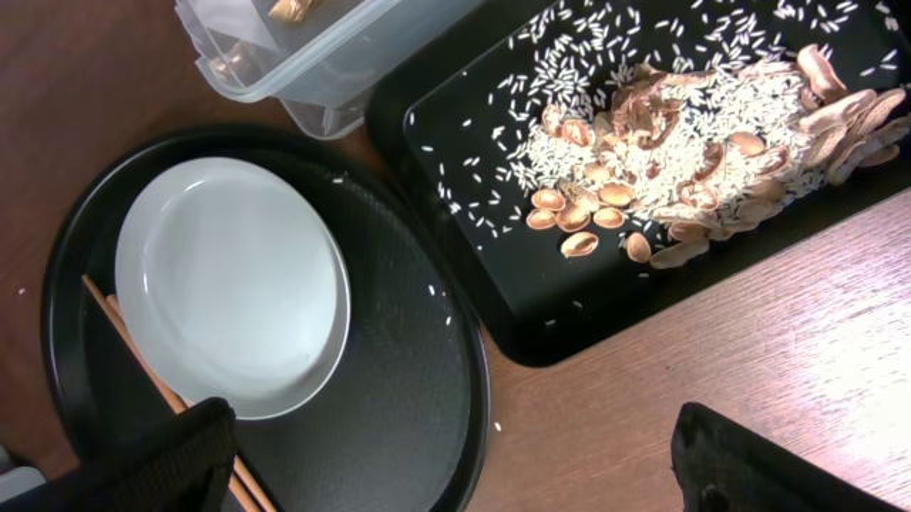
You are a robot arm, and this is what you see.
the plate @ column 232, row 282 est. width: 18.5 centimetres
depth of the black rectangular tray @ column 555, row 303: 29.4 centimetres
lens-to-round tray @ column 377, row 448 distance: 33.7 centimetres
